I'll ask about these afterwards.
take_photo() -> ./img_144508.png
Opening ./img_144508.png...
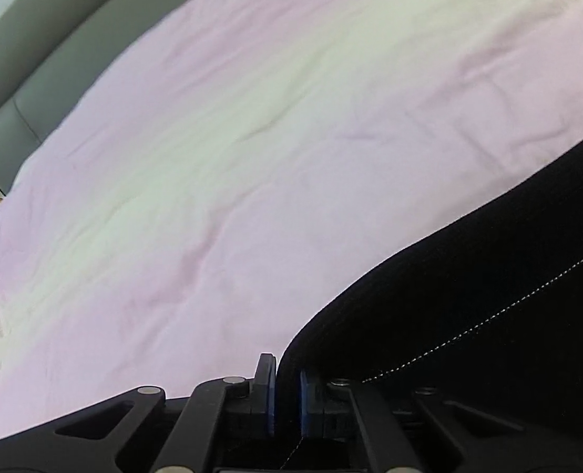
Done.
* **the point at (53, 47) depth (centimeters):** 86.3
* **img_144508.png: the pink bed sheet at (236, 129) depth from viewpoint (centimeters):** 42.3
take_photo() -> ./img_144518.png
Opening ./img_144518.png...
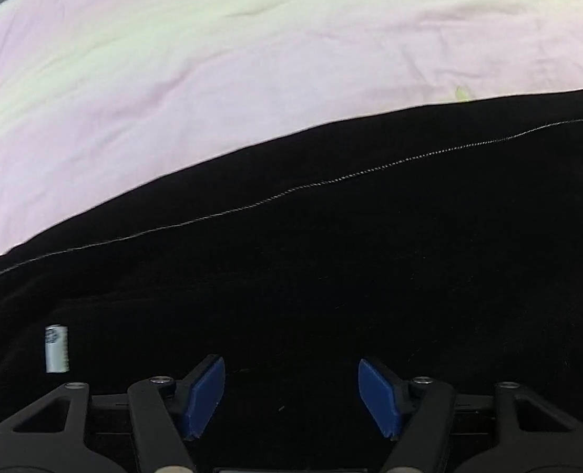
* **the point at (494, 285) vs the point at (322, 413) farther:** point at (494, 285)
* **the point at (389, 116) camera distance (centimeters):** 30.3
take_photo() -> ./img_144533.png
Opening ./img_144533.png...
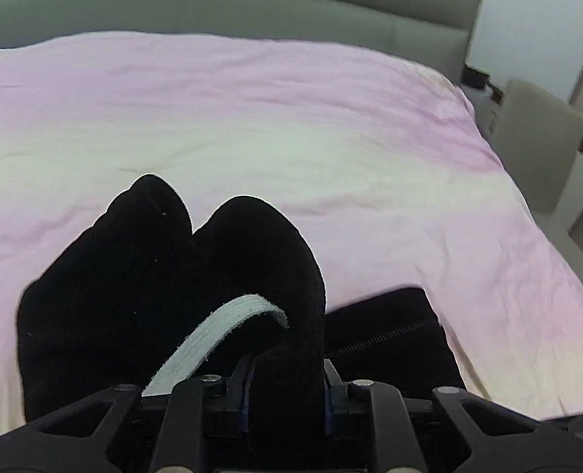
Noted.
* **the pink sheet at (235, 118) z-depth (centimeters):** 66.0
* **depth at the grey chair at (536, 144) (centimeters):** 104.7
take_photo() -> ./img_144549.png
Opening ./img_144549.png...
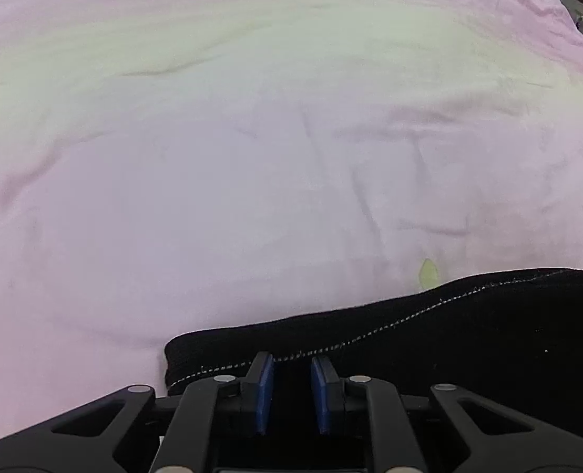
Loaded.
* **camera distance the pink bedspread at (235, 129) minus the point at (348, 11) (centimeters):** -11.6
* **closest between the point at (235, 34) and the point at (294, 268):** point at (294, 268)
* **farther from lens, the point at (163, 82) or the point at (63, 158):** point at (163, 82)
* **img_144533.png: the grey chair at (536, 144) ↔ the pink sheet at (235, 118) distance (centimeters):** 95.8
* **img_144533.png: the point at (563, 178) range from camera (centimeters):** 112.5
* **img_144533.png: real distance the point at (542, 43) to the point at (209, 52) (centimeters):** 142.6
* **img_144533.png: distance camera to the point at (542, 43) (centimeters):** 127.9
